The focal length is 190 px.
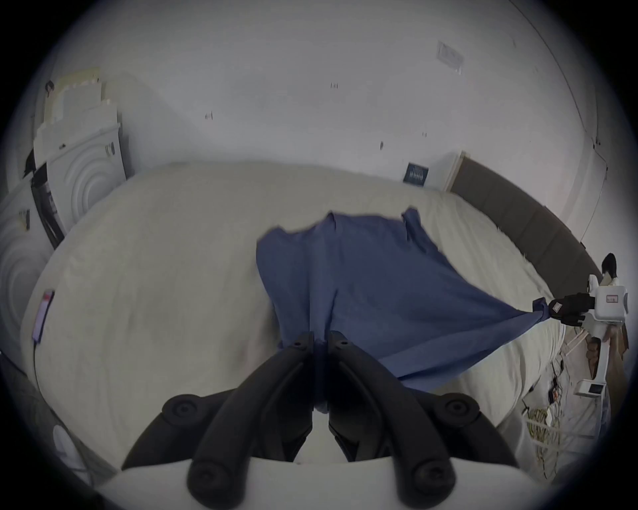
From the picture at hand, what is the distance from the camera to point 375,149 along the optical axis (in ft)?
3.169

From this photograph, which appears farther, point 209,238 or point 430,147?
point 430,147

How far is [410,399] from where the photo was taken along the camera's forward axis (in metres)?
0.048

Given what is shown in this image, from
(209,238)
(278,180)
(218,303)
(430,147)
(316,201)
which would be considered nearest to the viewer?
(218,303)

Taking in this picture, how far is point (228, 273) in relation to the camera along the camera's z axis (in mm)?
310

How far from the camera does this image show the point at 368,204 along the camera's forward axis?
616 millimetres

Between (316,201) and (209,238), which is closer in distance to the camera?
(209,238)

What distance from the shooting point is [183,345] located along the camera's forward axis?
20.2 centimetres

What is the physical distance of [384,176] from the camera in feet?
3.572

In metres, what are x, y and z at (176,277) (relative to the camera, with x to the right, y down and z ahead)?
(-0.258, 0.039, 0.279)

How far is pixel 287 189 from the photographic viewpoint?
611 millimetres

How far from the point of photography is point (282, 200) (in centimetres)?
54.1

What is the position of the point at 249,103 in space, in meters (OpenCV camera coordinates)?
(-0.356, -0.777, 0.716)

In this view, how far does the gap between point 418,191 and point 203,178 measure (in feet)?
3.399

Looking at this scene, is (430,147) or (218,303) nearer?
(218,303)

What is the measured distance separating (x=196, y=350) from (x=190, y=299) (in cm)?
8.8

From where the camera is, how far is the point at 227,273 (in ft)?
1.016

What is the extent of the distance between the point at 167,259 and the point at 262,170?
594 mm

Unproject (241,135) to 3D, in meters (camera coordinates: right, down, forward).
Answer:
(-0.416, -0.644, 0.824)

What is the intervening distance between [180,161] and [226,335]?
113.6 centimetres

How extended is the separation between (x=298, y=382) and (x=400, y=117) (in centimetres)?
124.0

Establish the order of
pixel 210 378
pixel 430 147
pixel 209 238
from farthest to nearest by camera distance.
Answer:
pixel 430 147 → pixel 209 238 → pixel 210 378

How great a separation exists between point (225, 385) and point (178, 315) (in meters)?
0.131
